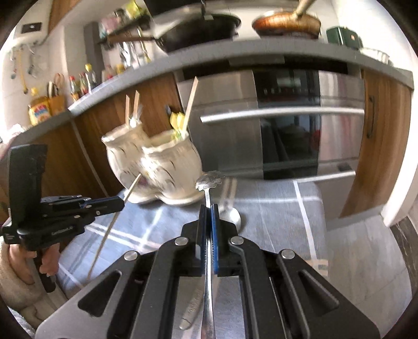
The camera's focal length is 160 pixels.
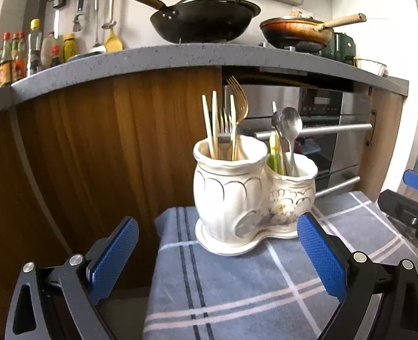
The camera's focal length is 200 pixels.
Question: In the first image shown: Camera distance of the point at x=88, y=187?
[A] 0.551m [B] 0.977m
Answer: [A] 0.551m

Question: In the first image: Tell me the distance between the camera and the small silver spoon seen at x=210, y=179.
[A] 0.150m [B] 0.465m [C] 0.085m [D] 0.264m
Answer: [A] 0.150m

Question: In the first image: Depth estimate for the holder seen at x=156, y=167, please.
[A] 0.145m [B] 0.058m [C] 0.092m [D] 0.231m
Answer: [D] 0.231m

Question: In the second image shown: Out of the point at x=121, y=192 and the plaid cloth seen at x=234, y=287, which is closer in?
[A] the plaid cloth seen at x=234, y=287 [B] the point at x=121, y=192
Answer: [A] the plaid cloth seen at x=234, y=287

